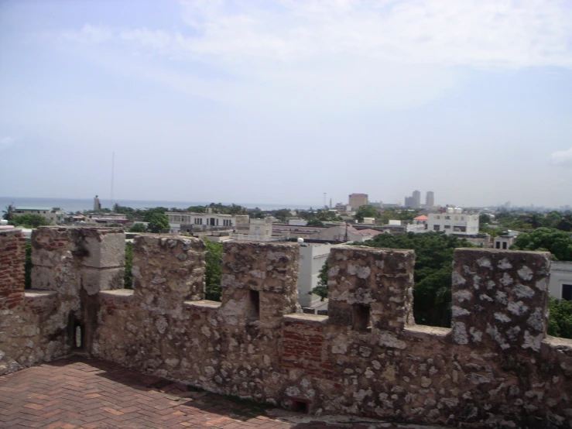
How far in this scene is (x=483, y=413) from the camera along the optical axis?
436 centimetres

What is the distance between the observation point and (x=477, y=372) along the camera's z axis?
4.41 m

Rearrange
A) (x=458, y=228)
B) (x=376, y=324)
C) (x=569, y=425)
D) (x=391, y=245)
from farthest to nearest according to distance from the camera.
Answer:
1. (x=458, y=228)
2. (x=391, y=245)
3. (x=376, y=324)
4. (x=569, y=425)

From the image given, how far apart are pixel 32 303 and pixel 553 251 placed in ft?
98.3

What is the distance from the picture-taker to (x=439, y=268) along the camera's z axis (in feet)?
89.0

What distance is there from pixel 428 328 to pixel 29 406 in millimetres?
3898

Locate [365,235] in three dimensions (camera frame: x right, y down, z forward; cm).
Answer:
(846, 226, 5516)

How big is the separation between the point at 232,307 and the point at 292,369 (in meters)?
0.91

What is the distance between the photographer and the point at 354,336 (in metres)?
4.92

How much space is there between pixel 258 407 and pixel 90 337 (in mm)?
2695

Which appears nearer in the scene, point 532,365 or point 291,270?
point 532,365

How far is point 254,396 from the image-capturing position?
539 cm

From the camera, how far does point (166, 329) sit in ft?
19.6

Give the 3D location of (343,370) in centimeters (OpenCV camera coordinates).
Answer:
(55, 148, 495)

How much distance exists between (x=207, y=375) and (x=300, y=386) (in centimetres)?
114

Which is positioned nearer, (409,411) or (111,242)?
(409,411)

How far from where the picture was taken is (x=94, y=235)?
21.7 feet

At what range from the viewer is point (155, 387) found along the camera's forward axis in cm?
569

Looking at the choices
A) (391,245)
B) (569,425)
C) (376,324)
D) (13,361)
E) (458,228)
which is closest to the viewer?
(569,425)

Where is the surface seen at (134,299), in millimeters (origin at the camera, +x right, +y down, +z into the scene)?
(-1823, 1018, 6246)

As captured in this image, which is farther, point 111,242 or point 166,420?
point 111,242

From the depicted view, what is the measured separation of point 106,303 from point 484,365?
4475 millimetres

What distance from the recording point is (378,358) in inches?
189
